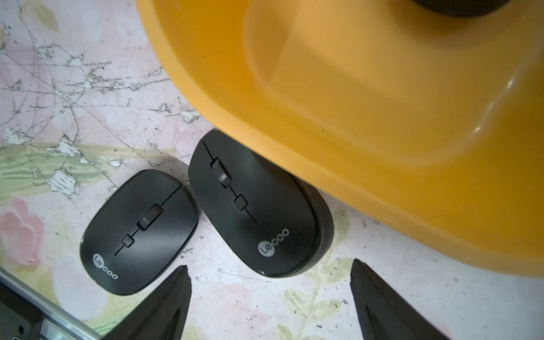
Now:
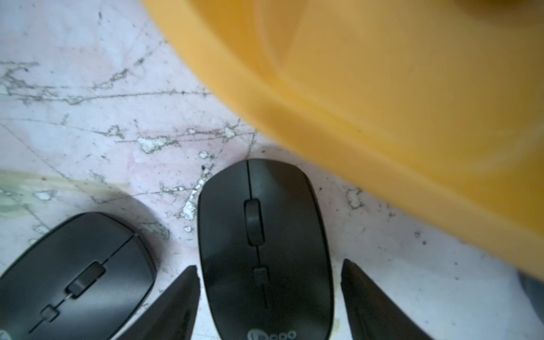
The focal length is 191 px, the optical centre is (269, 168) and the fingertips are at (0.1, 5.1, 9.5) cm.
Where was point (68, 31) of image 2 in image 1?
[130, 35]
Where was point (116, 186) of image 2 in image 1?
[166, 152]
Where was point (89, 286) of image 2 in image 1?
[152, 221]
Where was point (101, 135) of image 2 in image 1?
[154, 112]
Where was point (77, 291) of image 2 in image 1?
[144, 225]
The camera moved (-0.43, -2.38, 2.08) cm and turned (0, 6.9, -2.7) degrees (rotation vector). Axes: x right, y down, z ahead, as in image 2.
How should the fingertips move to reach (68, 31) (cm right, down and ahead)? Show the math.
Same point in image 1: (130, 35)
Lens distortion: small
With the camera's turn undone = (130, 35) rotated by (0, -6.9, 2.7) degrees = (99, 14)
Parallax in x = 99 - 68 = 31 px
Pixels from centre = 99 - 269 = -170 px
Depth = (focal length * move right - pixels from centre * move ahead) / parallax = (191 * (-0.43) - (-170) * 2.08) / 31 = (-82.13 - (-353.6)) / 31 = 271.47 / 31 = 8.8 cm
Right of the camera ~ -9.3 cm
Down from the camera ~ -5.9 cm
Offset = (right, down, depth) - fingertips = (-9.3, -5.9, 8.8) - (0.1, 5.1, 9.5) = (-9.4, -11.0, -0.7) cm
Would the fingertips close on that exact spot? no
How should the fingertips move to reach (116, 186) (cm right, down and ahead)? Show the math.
Same point in image 1: (166, 152)
Lens distortion: small
With the camera's turn undone = (166, 152) rotated by (0, -6.9, 2.7) degrees = (135, 145)
Parallax in y = 145 - 186 = -41 px
Pixels from centre = 145 - 168 = -23 px
Depth = (focal length * move down - pixels from centre * move ahead) / parallax = (191 * (-2.38) - (-23) * 2.08) / (-41) = (-454.58 - (-47.84)) / (-41) = -406.74 / (-41) = 9.9 cm
Right of the camera = (x - centre x) * depth / focal length = (116 - 269) * 9.9 / 191 = -7.9 cm
Down from the camera = (y - centre y) * depth / focal length = (186 - 168) * 9.9 / 191 = 0.9 cm
Offset = (right, down, depth) - fingertips = (-7.9, 0.9, 9.9) - (0.1, 5.1, 9.5) = (-8.0, -4.2, 0.4) cm
Would the fingertips close on that exact spot? no
